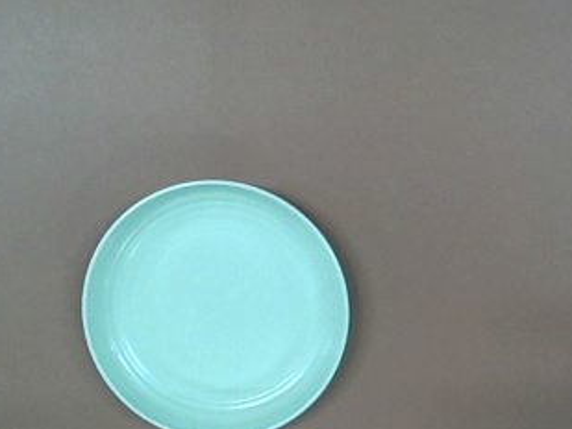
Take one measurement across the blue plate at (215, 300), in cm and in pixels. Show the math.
Actual span ≈ 19.9 cm
Edges: (82, 310), (348, 310)
Apparent span = 348 − 82 = 266 px
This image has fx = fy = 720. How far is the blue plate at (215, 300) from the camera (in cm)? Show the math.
Depth = focal length × actual span / apparent span = 720 × 19.9 / 266 = 53.9 cm
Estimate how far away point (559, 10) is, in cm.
51.5
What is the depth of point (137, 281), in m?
0.55
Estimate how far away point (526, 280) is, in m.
0.55
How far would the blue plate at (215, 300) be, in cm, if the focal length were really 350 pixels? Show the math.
Depth = focal length × actual span / apparent span = 350 × 19.9 / 266 = 26.2 cm
